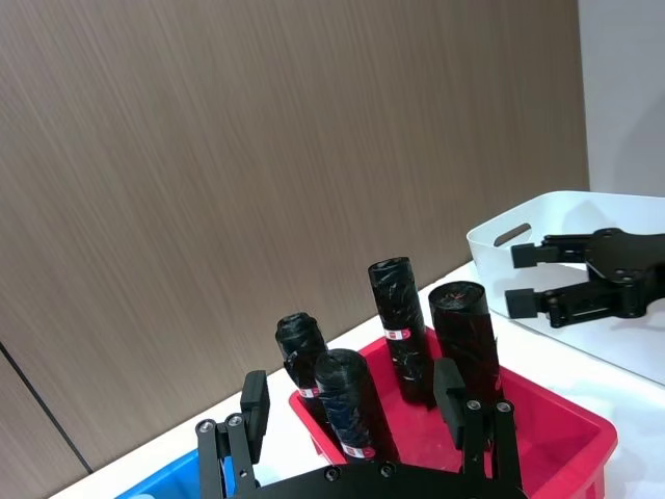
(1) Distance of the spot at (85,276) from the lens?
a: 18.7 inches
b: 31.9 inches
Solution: a
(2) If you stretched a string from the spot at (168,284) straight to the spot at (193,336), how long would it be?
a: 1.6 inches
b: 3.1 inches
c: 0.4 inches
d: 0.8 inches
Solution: b
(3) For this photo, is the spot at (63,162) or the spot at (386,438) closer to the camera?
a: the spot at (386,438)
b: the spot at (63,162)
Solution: a
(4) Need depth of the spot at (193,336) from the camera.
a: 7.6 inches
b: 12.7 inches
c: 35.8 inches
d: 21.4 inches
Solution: d
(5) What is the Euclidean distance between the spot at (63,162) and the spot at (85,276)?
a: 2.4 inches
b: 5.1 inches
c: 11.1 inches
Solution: b
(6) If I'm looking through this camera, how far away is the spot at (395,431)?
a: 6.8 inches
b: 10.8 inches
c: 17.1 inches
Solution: c
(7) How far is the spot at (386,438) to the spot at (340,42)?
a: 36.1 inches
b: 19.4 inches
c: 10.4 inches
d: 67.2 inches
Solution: b
